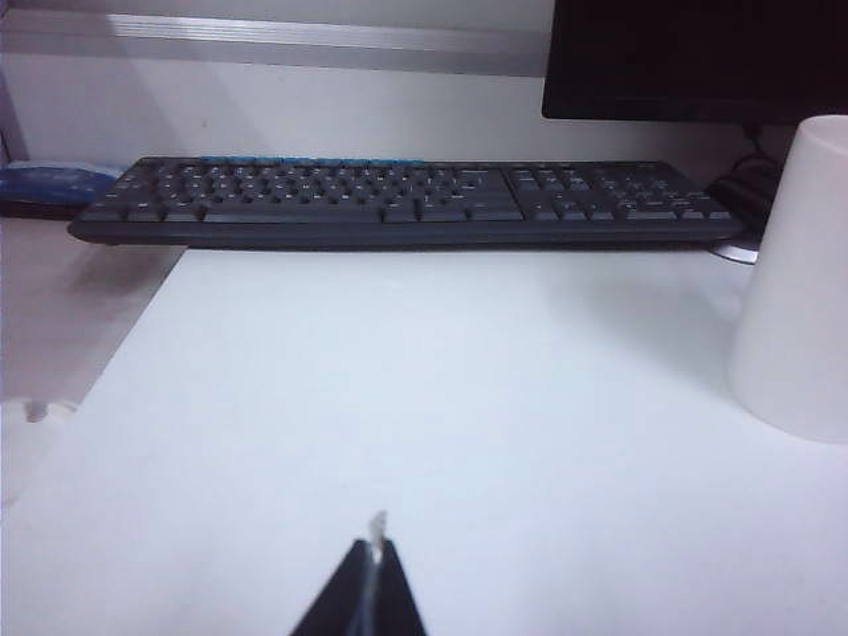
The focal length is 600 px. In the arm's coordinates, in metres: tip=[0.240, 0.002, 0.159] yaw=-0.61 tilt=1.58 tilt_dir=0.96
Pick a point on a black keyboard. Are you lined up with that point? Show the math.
Black keyboard: pixel (399, 202)
Spot straight below the gripper: below the image
Error right in the image ≈ -0.015 m
Error up in the image ≈ 0.342 m
Image right, in the arm's axes = (cos(yaw), sin(yaw)) = (cos(-0.61), sin(-0.61)) = (0.820, -0.573)
Image up, in the arm's axes = (-sin(yaw), cos(yaw)) = (0.573, 0.820)
Move = error right · image right + error up · image up = -0.015 · (0.820, -0.573) + 0.342 · (0.573, 0.820) = (0.184, 0.289) m
Goal = tip + move = (0.240, 0.002) + (0.184, 0.289) = (0.424, 0.291) m
Length of the move = √(0.184² + 0.289²) = 0.343 m
Lined up (within 0.02 m)? 0.343 ≥ 0.02, so no
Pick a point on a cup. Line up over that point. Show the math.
Cup: pixel (798, 284)
Spot straight below the gripper: below the image
Error right in the image ≈ 0.157 m
Error up in the image ≈ 0.158 m
Image right, in the arm's axes = (cos(yaw), sin(yaw)) = (cos(-0.61), sin(-0.61)) = (0.820, -0.573)
Image up, in the arm's axes = (-sin(yaw), cos(yaw)) = (0.573, 0.820)
Move = error right · image right + error up · image up = 0.157 · (0.820, -0.573) + 0.158 · (0.573, 0.820) = (0.219, 0.040) m
Goal = tip + move = (0.240, 0.002) + (0.219, 0.040) = (0.459, 0.042) m
Length of the move = √(0.219² + 0.040²) = 0.223 m
Lined up before moving (within 0.02 m)? 0.223 ≥ 0.02, so no
